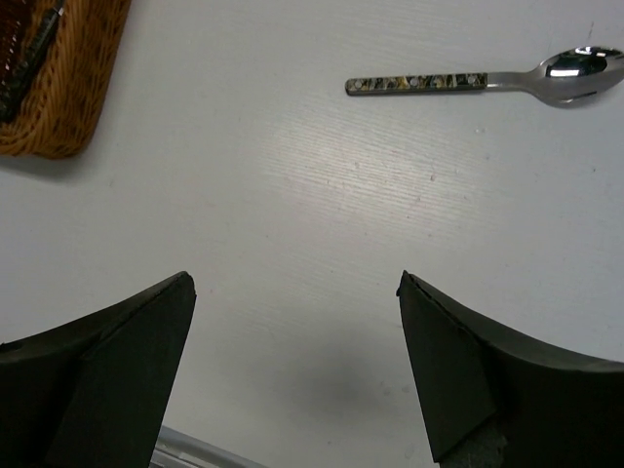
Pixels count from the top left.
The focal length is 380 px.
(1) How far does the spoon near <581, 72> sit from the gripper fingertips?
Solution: I'd put it at 290 millimetres.
